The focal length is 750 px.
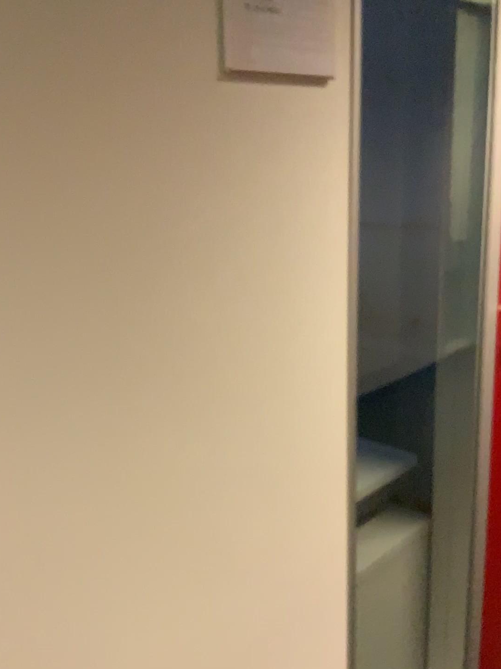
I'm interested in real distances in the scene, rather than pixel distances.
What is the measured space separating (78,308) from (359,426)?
2.10 m

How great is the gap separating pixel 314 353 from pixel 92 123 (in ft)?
1.62

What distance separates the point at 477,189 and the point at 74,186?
37.7 inches

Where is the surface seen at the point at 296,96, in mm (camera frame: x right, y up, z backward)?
(61, 313, -979)

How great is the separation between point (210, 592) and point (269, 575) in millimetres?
123

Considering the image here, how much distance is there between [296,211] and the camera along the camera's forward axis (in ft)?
3.33

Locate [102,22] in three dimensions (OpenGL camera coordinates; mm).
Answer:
(-146, 308, -729)

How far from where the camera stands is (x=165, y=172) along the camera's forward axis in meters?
0.82

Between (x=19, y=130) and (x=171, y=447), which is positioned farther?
(x=171, y=447)

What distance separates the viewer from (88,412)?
31.1 inches

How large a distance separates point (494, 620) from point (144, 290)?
4.96 feet

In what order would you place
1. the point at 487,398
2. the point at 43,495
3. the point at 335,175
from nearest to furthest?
1. the point at 43,495
2. the point at 335,175
3. the point at 487,398

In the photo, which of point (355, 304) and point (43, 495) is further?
point (355, 304)

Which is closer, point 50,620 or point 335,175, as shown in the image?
point 50,620

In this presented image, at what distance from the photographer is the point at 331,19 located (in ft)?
3.31

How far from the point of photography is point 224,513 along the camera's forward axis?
38.9 inches

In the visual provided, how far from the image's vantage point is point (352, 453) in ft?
4.44

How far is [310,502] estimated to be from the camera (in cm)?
114

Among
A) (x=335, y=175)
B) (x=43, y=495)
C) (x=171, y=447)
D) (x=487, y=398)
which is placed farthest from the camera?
(x=487, y=398)

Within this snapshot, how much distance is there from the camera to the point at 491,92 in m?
1.42

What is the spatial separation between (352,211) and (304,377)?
27 cm

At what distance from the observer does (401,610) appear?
165 cm

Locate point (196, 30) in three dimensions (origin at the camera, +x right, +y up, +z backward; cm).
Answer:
(-6, 34, -82)
